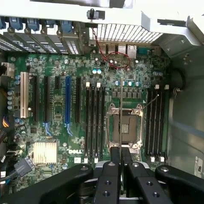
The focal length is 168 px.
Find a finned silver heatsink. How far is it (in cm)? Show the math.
Location: (45, 153)
Endpoints: (33, 153), (57, 153)
Size in the image = 57 - 33 = 24 px
True size ≈ 4.7 cm
Distance = focal length × true size / size in the image = 168 × 4.7 / 24 = 32.9 cm
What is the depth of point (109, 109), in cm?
33.9
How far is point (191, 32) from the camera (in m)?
0.21
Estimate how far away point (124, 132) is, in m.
0.35
